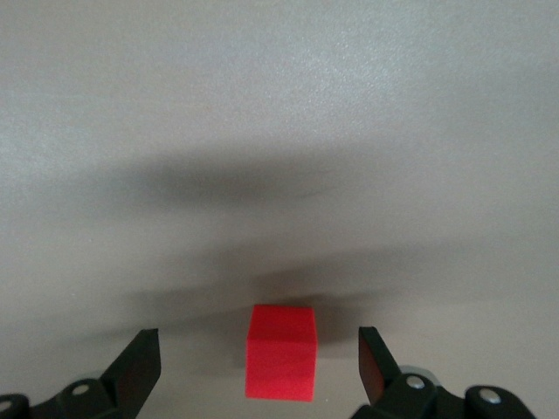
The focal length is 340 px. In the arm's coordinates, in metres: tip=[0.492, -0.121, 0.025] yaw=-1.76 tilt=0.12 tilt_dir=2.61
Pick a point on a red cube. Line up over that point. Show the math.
Red cube: pixel (282, 342)
Going straight down, the gripper lands at: (260, 324)
Offset right in the picture ~ 0.012 m
Offset up in the picture ~ -0.004 m
Picture right, in the arm's axes = (cos(yaw), sin(yaw)) = (cos(-1.76), sin(-1.76)) = (-0.188, -0.982)
Picture up, in the arm's axes = (-sin(yaw), cos(yaw)) = (0.982, -0.188)
Move = offset right * picture right + offset up * picture up = 0.012 * (-0.188, -0.982) + (-0.004) * (0.982, -0.188) = (-0.006, -0.011) m
New position = tip + move = (0.492, -0.121) + (-0.006, -0.011) = (0.486, -0.132) m
Length of the move = sqrt((-0.006)**2 + (-0.011)**2) = 0.013 m
Lined up before the move (within 0.02 m)? 0.013 < 0.02, so yes
